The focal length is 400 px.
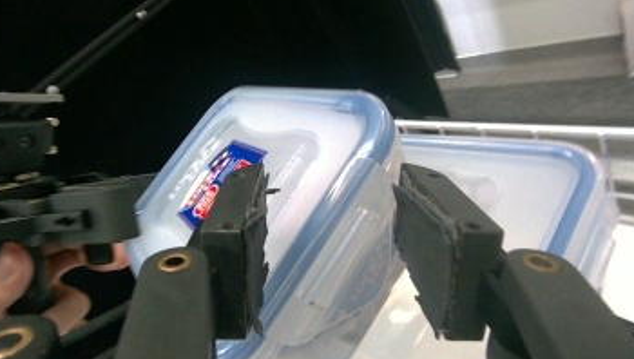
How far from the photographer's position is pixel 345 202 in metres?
0.101

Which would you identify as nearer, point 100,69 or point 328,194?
point 328,194

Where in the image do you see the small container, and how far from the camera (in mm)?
[314, 165], 123 mm

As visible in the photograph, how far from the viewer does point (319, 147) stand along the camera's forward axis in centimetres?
12.9

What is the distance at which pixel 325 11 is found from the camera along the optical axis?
50.29 inches

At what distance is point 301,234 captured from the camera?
9.9 cm

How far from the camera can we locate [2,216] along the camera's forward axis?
181 mm

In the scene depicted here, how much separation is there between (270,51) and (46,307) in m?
1.237

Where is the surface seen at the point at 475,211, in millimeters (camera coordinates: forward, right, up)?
(80, 32, -6)

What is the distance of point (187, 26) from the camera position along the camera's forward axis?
1.143m

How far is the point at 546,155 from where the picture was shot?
0.494 feet

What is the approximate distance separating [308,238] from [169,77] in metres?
1.165

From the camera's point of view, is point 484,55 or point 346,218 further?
point 484,55

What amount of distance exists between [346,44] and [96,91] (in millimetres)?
798

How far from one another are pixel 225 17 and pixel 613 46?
1370mm

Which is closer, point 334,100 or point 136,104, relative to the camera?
point 334,100

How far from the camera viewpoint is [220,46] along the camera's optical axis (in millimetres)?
1221

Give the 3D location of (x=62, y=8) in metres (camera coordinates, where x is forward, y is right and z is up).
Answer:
(0.958, -0.648, 0.436)
